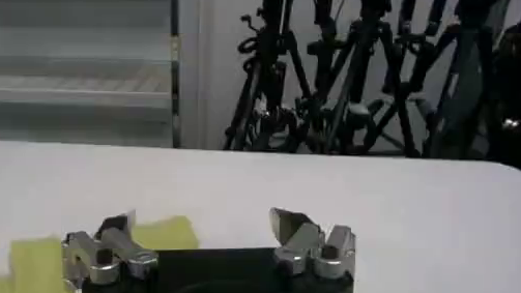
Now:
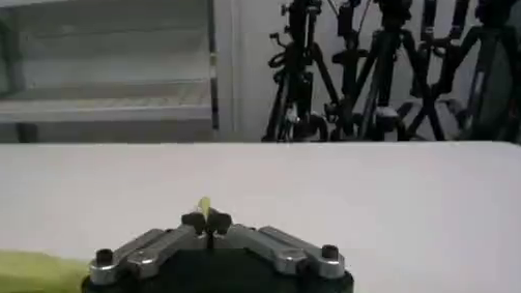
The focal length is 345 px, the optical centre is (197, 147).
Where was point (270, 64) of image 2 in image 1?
[240, 49]
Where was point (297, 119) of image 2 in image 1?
[266, 113]
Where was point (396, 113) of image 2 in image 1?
[367, 110]
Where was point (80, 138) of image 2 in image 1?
[24, 119]
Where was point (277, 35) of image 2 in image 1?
[248, 18]
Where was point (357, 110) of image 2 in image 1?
[329, 105]
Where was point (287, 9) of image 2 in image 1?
out of view
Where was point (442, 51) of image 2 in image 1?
[417, 47]
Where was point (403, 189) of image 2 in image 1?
[399, 230]
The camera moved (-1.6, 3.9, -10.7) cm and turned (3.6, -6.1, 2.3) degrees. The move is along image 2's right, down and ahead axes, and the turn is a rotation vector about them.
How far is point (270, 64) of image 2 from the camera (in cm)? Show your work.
Match in image 1: (240, 49)
Lens distortion: small
Without the rotation = (240, 49) rotated by (-3.6, 6.1, -2.3) degrees = (273, 68)
Shift in y = 68 - 64 = 4 px, too small to triangulate
Estimated depth ≈ 120.4 cm
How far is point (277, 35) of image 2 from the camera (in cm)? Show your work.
Match in image 1: (248, 18)
Lens distortion: small
Without the rotation = (248, 18) rotated by (-3.6, 6.1, -2.3) degrees = (280, 37)
Shift in x = 280 - 277 = 3 px, too small to triangulate
Estimated depth ≈ 109.2 cm
